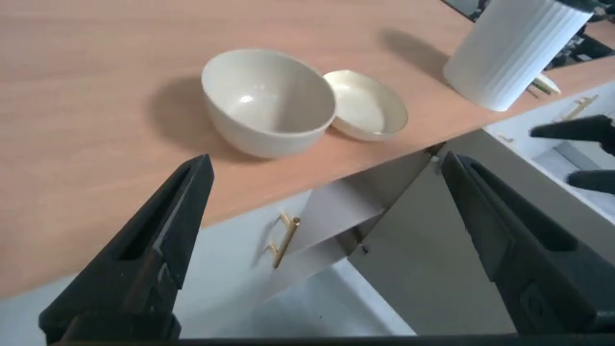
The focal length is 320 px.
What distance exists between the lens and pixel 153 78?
37.0 centimetres

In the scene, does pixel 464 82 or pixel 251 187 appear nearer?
pixel 251 187

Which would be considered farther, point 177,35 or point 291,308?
point 291,308

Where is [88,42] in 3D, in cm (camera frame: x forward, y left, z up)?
(38.1, 26.8, 16.6)

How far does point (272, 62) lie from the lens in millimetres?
356

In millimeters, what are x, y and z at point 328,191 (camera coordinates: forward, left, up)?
(813, -55, -37)

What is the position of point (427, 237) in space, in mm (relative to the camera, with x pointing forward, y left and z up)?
(764, -293, -147)

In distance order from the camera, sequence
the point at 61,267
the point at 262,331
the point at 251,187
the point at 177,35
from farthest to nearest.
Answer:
1. the point at 262,331
2. the point at 177,35
3. the point at 251,187
4. the point at 61,267

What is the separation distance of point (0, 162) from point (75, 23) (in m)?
0.25

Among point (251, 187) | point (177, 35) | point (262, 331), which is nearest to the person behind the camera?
point (251, 187)

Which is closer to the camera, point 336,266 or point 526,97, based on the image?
point 526,97

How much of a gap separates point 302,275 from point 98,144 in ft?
2.43

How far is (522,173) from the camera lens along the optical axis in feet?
1.85

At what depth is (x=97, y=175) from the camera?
0.26 m

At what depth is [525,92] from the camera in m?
0.69

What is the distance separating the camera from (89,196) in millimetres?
247

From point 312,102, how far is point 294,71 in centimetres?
4.3

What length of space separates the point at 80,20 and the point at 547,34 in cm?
68.8

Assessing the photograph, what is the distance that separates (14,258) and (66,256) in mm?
28

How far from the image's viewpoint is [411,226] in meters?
0.79

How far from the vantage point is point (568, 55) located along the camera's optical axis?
991mm

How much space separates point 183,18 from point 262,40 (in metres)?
0.13

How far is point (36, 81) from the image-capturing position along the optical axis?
313mm
